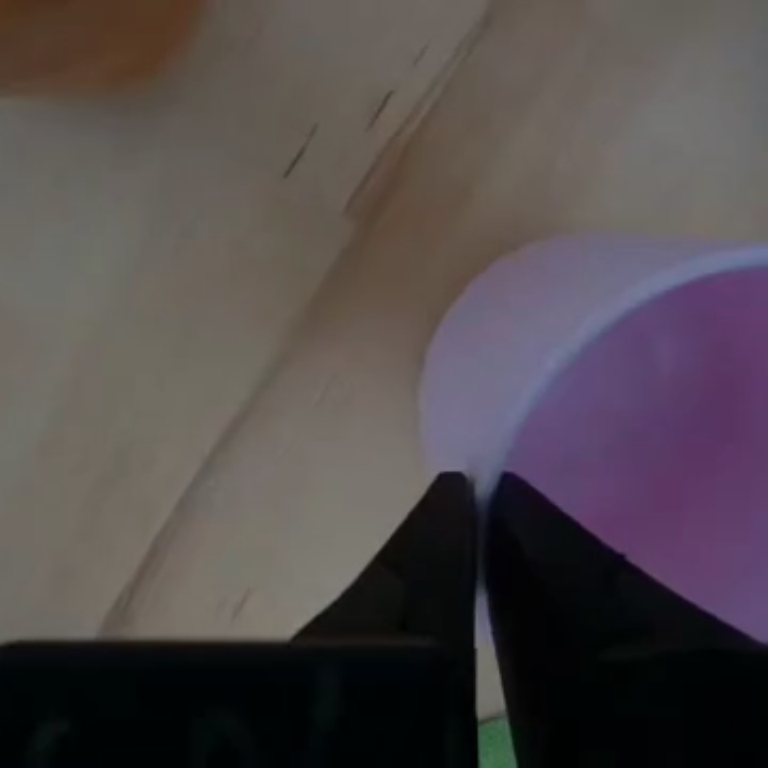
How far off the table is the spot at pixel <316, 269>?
0.0 centimetres
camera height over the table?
18.3 centimetres
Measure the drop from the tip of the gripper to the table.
8.6 centimetres
